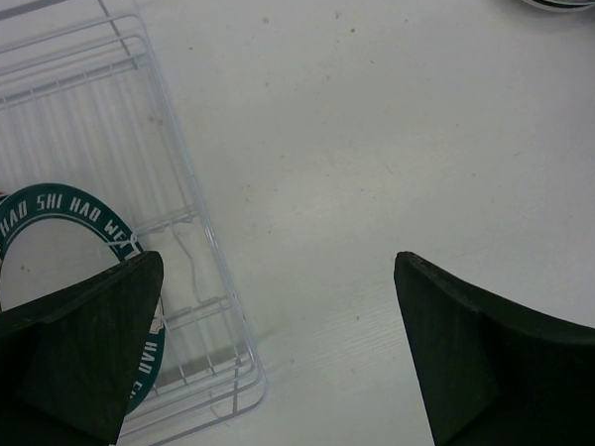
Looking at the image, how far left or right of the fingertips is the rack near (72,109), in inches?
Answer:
left 9.7 in
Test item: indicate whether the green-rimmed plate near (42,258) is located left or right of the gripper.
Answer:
left
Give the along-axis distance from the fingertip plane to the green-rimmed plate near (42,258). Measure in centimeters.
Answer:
14.5 cm
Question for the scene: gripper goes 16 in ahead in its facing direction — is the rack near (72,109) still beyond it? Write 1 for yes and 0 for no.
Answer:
0
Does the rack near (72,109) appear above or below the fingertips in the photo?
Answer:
above
